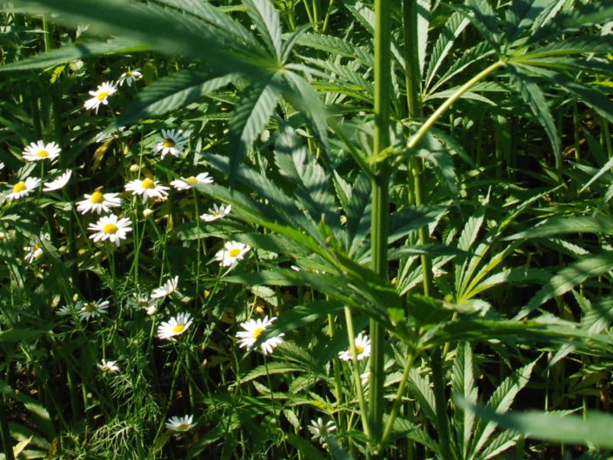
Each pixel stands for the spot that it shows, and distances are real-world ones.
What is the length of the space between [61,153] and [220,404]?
1.04 metres

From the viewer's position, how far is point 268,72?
1000 millimetres

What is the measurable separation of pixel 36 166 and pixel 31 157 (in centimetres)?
28

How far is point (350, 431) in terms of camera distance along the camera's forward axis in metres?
1.66

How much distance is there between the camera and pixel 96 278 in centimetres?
316

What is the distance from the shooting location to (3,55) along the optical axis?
292 cm

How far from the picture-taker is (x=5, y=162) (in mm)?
2843

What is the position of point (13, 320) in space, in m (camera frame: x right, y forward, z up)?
(-0.74, 2.20, -0.23)

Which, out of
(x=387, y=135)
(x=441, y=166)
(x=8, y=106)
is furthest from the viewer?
(x=8, y=106)

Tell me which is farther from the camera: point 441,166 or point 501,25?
point 501,25

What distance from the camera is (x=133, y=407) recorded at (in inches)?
91.1

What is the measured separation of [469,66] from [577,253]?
0.68 meters

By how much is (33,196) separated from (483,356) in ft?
4.81

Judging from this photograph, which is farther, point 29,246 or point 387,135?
point 29,246

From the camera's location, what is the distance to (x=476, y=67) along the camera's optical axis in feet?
7.91

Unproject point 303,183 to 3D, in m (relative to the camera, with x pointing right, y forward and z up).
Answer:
(-0.01, 1.35, 0.07)

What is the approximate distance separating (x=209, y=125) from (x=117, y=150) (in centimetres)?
72

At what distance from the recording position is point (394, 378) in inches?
80.2

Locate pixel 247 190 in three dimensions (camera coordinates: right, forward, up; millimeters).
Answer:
(-175, 2562, 116)

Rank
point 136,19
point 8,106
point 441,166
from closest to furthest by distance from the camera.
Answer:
point 136,19, point 441,166, point 8,106

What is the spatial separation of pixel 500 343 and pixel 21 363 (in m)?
1.48

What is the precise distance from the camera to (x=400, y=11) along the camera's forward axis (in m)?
1.90

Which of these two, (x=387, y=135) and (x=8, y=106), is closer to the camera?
(x=387, y=135)
